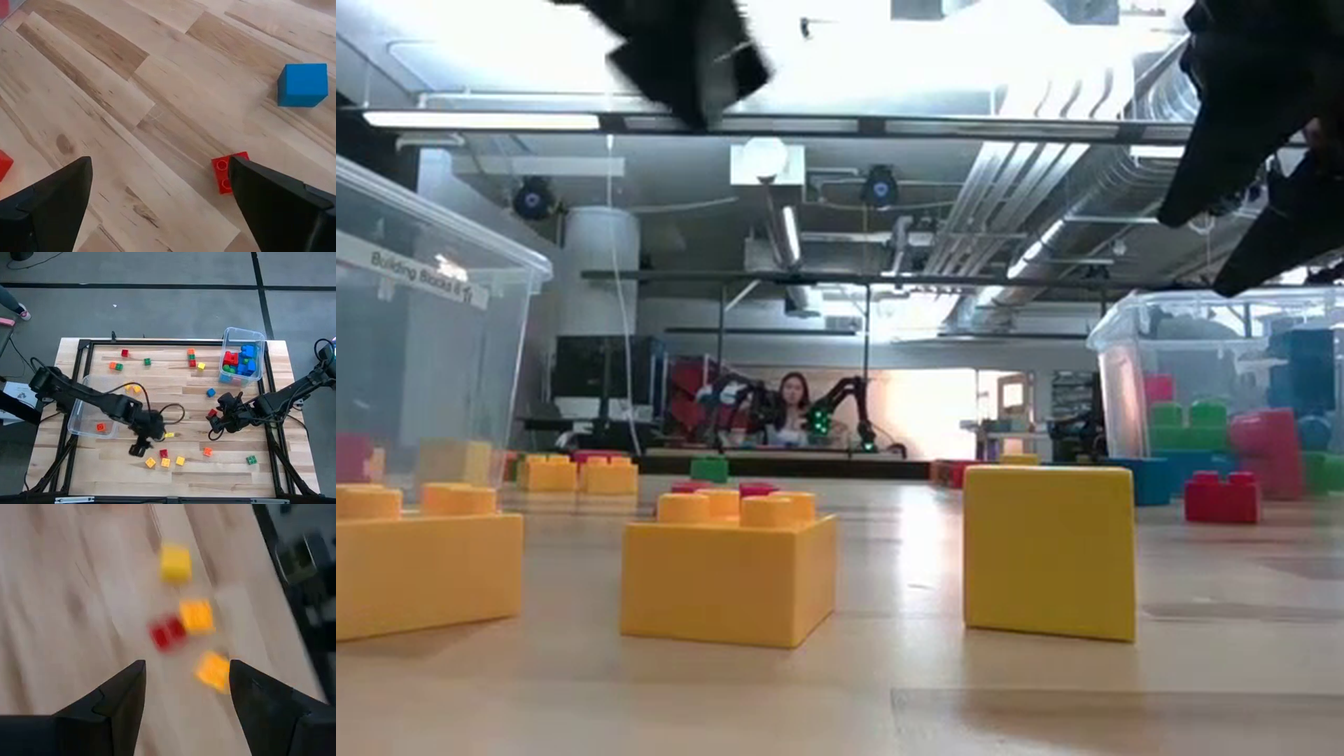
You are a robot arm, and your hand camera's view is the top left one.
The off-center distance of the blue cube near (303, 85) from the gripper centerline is 0.12 metres right.
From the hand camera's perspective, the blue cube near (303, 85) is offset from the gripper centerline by 0.02 metres up.
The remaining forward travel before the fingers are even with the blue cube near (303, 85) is 0.09 metres.
